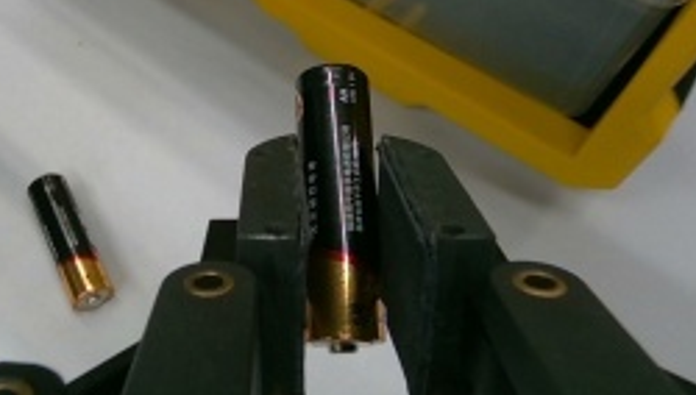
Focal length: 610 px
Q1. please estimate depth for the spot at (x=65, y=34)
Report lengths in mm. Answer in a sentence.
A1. From where the picture was taken, the spot at (x=65, y=34) is about 251 millimeters away.

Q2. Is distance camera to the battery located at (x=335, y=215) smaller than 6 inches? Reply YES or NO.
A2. YES

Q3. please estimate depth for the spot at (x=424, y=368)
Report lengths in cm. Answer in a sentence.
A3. Measured from the camera, the spot at (x=424, y=368) is 8.2 centimeters away.

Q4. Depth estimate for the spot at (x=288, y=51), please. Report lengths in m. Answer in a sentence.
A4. The distance between the lens and the spot at (x=288, y=51) is 0.255 meters.

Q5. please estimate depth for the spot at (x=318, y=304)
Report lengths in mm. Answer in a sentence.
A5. The distance between the lens and the spot at (x=318, y=304) is 95 millimeters.

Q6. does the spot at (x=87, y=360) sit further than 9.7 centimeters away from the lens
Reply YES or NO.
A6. YES

